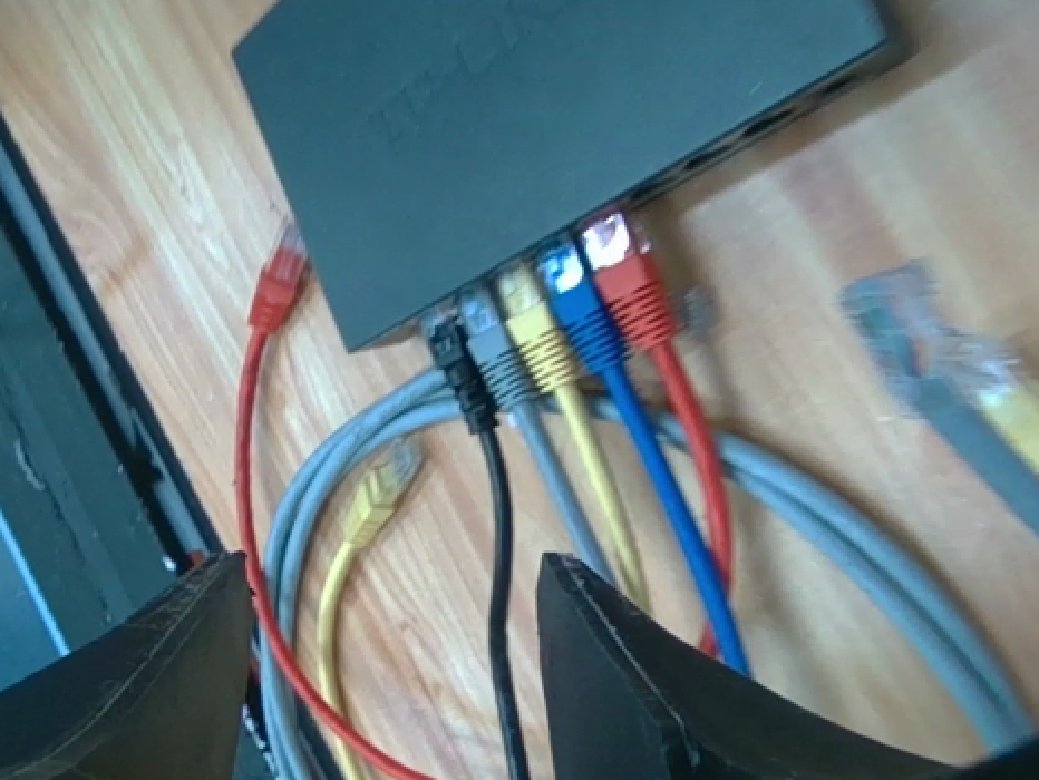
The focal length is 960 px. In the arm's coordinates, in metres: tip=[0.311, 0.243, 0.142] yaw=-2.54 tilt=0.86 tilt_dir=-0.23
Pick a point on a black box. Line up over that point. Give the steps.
Black box: at (500, 79)
Spot straight below the gripper: (682, 427)
Offset right in the picture ~ -0.048 m
Offset up in the picture ~ 0.082 m
Picture right, in the arm's axes = (cos(yaw), sin(yaw)) = (cos(-2.54), sin(-2.54)) = (-0.824, -0.566)
Picture up, in the arm's axes = (-sin(yaw), cos(yaw)) = (0.566, -0.824)
Move = offset right * picture right + offset up * picture up = -0.048 * (-0.824, -0.566) + 0.082 * (0.566, -0.824) = (0.086, -0.040) m
New position = tip + move = (0.311, 0.243) + (0.086, -0.040) = (0.397, 0.203) m
Distance to move = sqrt(0.086**2 + (-0.040)**2) = 0.095 m
Lined up already (within 0.02 m)? 0.095 >= 0.02, so no
